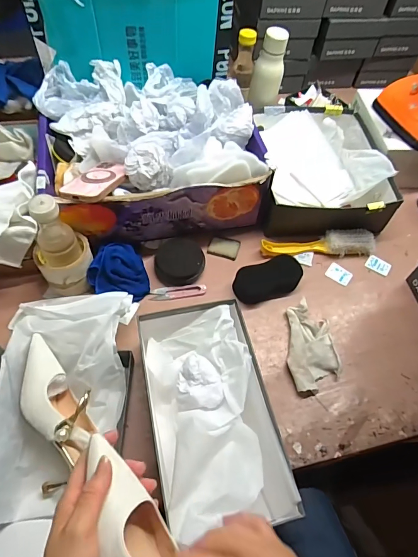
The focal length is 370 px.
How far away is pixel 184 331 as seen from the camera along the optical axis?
57.5 cm

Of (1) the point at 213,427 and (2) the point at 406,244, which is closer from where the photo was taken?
(1) the point at 213,427

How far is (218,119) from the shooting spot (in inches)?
25.88

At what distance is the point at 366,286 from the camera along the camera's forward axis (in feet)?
2.311

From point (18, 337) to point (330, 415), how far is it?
1.608ft

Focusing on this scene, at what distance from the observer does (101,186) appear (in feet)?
1.995

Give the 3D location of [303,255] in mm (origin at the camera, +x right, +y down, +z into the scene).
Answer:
(190, -46, 735)

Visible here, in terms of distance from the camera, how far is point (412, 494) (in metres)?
0.814

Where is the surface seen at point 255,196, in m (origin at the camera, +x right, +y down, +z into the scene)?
(0.086, -0.153, 0.683)

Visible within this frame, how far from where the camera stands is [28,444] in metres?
0.500

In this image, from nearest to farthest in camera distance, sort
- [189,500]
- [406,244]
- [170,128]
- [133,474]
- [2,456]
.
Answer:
[133,474]
[189,500]
[2,456]
[170,128]
[406,244]

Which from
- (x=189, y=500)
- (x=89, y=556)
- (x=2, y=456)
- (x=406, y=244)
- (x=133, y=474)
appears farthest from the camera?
(x=406, y=244)

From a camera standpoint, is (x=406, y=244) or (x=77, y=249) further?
(x=406, y=244)

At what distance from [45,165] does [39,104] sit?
15.3cm

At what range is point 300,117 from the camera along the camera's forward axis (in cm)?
83.4

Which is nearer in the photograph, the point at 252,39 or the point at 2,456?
the point at 2,456

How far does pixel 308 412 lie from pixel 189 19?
27.91 inches

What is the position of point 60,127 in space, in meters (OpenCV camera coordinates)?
(-0.269, -0.272, 0.661)

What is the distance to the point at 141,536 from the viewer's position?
353mm

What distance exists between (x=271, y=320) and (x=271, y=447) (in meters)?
0.235

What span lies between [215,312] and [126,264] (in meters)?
0.189

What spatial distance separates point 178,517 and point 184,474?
0.043 meters

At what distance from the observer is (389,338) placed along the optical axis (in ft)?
2.162
